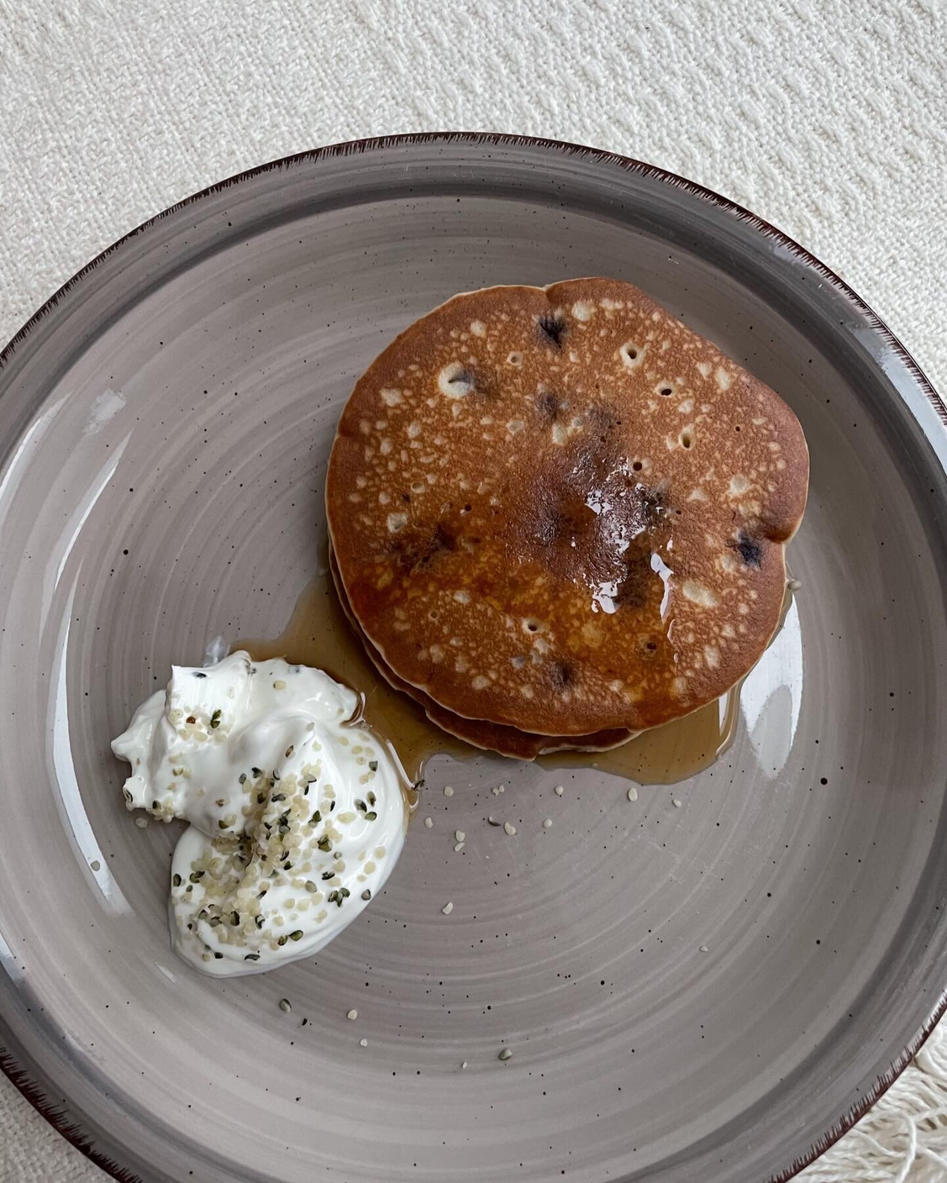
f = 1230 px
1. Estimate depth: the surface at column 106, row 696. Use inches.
12.2 inches
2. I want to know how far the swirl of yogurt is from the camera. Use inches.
11.3 inches
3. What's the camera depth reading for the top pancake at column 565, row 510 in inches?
11.5 inches
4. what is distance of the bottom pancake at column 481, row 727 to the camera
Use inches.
12.1 inches
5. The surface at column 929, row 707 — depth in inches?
12.1 inches
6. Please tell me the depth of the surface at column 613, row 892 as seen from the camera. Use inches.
12.1 inches
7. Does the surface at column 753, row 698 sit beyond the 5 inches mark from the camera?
Yes
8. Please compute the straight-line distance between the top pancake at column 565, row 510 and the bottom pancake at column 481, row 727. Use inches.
2.3 inches
